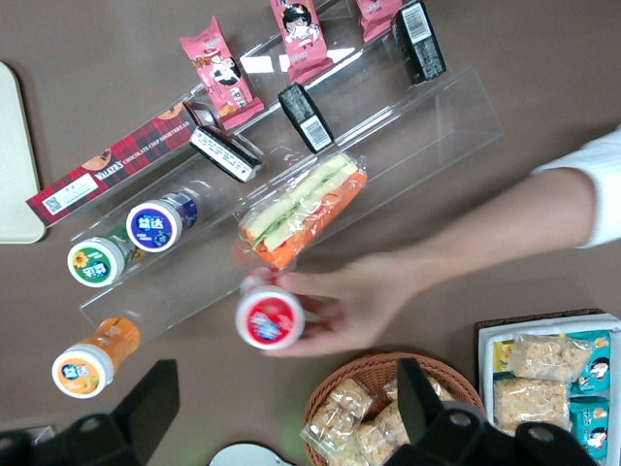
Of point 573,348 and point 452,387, point 452,387 is lower.
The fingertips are 16.4 in off the work surface.
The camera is 21.7 in above the work surface.
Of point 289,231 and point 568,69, point 289,231 is higher.
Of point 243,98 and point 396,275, point 243,98 is lower.
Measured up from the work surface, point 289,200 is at 8.7 in.
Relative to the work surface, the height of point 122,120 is 0.0 in.
